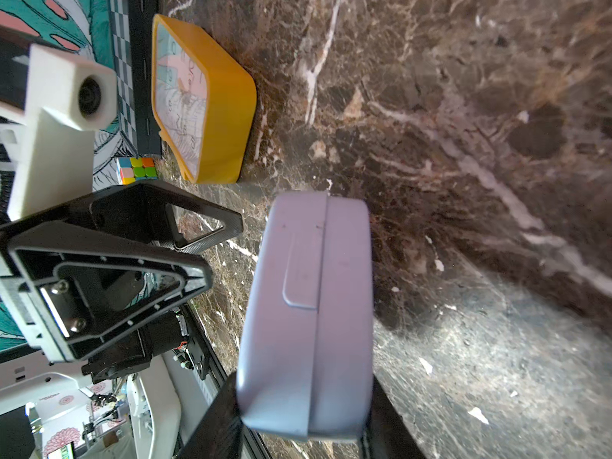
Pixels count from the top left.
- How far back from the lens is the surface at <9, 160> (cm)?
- 13.3 centimetres
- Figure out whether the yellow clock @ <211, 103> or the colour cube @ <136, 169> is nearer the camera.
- The yellow clock
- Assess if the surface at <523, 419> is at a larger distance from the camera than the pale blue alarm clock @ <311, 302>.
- Yep
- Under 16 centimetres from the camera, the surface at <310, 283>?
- Yep
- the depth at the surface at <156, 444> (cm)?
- 57.5 centimetres
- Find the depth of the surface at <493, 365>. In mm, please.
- 118 millimetres
